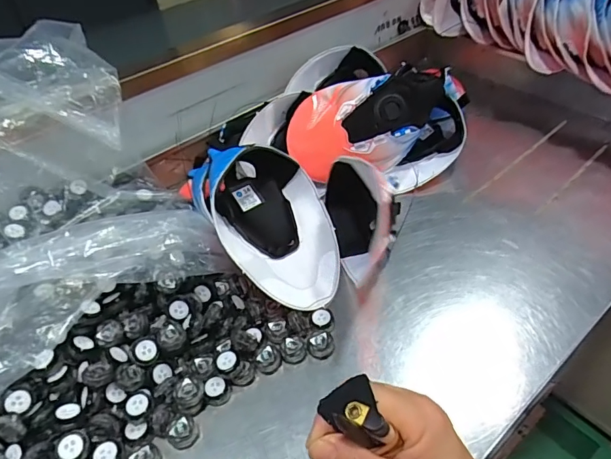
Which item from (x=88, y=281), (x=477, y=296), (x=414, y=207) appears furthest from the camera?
(x=414, y=207)

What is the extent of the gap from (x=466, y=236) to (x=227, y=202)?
0.304 metres

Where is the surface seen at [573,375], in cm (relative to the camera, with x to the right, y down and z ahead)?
(63.9, 34.8, 106.5)

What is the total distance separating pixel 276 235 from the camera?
532 mm

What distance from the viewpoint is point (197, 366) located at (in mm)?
457

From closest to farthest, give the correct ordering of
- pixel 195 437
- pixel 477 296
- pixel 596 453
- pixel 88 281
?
pixel 195 437 < pixel 88 281 < pixel 477 296 < pixel 596 453

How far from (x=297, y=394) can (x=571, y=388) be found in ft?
3.132

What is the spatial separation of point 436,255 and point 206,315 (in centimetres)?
28.6

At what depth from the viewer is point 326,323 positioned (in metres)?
0.482

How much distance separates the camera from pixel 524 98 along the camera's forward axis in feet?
2.528

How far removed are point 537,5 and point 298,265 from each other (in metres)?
0.545

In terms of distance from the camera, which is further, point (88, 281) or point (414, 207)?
point (414, 207)

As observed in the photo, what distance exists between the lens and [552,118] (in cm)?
73.6

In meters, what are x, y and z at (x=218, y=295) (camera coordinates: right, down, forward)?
(-0.101, 0.076, 0.516)

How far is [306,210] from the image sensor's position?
555mm

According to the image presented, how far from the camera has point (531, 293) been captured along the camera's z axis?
0.507m

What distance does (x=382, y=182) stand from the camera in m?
0.501

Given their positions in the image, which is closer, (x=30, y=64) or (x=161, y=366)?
(x=161, y=366)

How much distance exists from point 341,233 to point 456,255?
5.76 inches

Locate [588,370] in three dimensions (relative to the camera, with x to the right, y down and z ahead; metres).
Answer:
(0.654, 0.326, 1.032)

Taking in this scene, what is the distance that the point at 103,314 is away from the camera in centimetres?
46.5

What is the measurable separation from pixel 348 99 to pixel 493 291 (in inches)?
12.10

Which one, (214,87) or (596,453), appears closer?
(214,87)
